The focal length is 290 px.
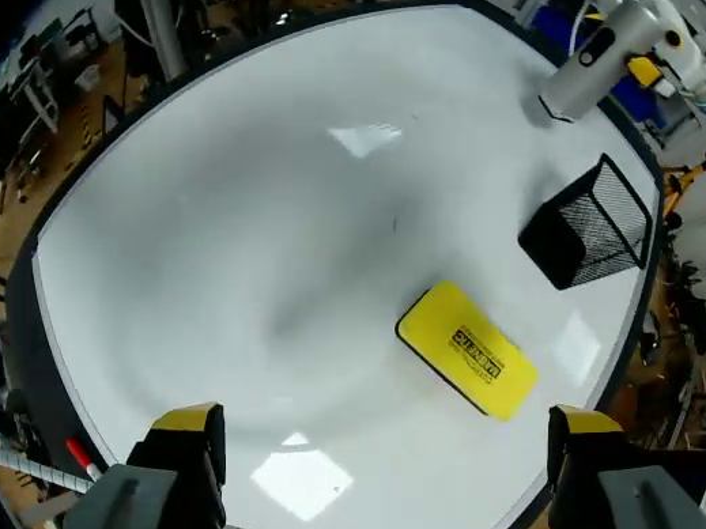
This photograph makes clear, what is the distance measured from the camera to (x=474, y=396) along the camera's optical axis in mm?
167

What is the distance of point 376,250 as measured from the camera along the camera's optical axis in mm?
217

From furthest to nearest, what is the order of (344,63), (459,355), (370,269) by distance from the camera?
(344,63) → (370,269) → (459,355)

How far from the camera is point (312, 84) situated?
0.269 m

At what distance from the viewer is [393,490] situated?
0.163m

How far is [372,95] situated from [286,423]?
0.312 meters

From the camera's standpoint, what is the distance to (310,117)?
0.253m

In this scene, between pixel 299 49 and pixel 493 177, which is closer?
pixel 493 177

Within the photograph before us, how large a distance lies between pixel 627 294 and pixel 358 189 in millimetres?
339

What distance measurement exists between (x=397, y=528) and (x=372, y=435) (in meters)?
0.090

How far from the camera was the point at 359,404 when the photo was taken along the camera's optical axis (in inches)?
7.21

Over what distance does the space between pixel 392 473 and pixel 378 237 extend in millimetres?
181

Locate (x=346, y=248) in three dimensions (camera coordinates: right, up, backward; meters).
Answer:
(-0.005, 0.012, -0.216)

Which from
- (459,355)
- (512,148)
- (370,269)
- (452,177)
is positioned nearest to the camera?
(459,355)

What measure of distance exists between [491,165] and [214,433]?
0.987 feet

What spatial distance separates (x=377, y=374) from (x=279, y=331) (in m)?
0.076

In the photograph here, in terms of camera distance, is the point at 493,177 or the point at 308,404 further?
the point at 493,177

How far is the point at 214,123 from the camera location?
24.7 centimetres

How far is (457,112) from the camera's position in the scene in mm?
273

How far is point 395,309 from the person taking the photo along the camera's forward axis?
20.5cm

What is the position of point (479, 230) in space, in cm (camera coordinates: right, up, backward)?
(10.8, 3.1, -23.0)

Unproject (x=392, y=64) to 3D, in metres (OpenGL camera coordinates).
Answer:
(0.040, 0.250, -0.292)

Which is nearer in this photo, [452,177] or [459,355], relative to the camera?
[459,355]
